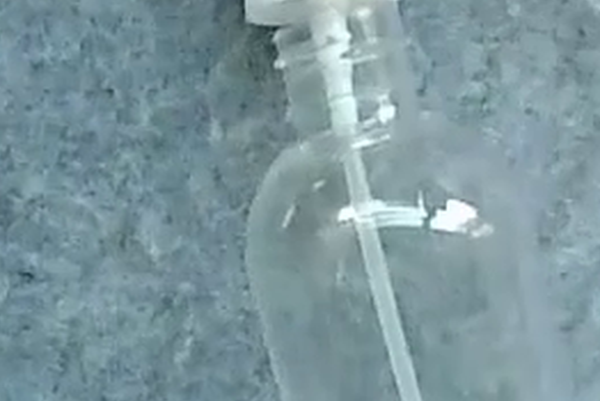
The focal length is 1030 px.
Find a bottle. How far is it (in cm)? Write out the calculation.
Pixel: (404, 312)
Opposite edges: (261, 321), (534, 261)
Span in pixels = √((534 - 261)² + (321 - 261)²) = 280 px
Physical span ≈ 4.7 cm
Depth = focal length · physical span / span in pixels = 1030 · 4.7 / 280 = 17.3 cm
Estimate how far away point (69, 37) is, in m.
0.156
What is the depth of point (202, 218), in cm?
16.4
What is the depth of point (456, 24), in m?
0.164
